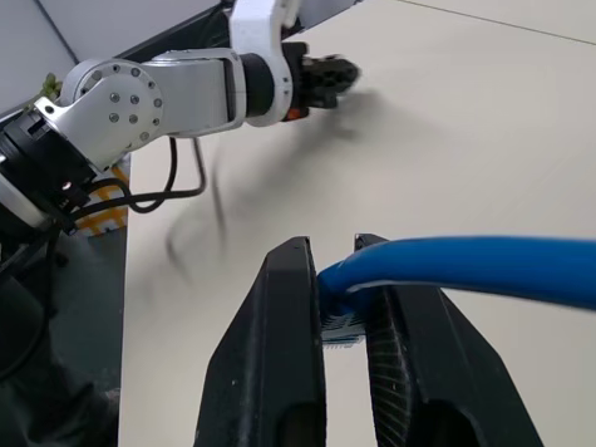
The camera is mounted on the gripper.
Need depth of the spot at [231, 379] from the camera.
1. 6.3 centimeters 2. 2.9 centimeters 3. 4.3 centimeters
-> 1
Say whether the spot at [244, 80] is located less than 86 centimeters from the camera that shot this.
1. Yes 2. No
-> 1
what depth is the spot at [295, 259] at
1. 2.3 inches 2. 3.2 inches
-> 2
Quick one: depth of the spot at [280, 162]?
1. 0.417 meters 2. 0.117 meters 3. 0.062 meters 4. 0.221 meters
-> 1
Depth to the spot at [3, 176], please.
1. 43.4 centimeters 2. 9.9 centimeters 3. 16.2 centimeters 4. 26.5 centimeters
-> 4
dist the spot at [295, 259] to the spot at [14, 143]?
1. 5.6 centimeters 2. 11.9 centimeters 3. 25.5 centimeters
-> 3
